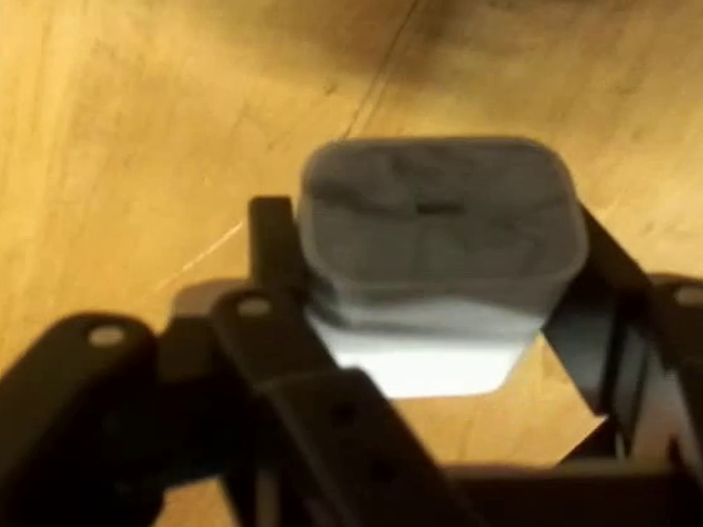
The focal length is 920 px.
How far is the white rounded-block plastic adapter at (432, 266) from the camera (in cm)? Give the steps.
Physical size ≈ 4.2 cm
Endpoints: (311, 270), (584, 263)
Apparent size = √((584 − 311)² + (270 − 263)²) = 273 px
Distance = focal length × physical size ÷ apparent size = 920 × 4.2 ÷ 273 = 14.2 cm
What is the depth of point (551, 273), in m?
0.136
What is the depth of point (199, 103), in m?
0.238
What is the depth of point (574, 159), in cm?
25.4
